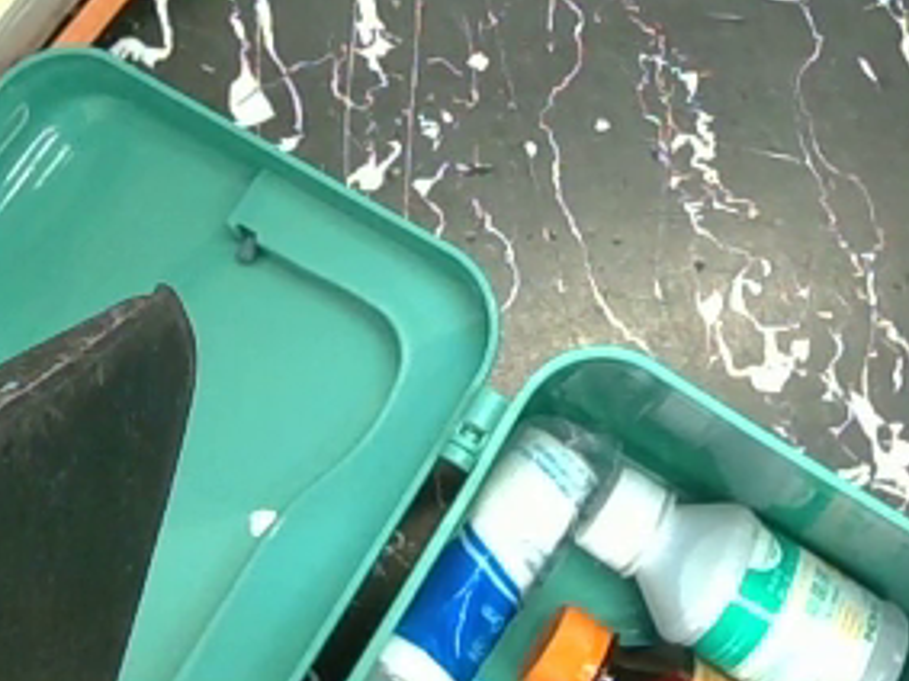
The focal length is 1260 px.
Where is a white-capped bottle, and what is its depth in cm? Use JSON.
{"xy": [733, 589], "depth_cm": 36.4}
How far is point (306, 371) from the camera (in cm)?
33.0
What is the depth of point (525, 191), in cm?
43.4
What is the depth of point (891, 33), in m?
0.468
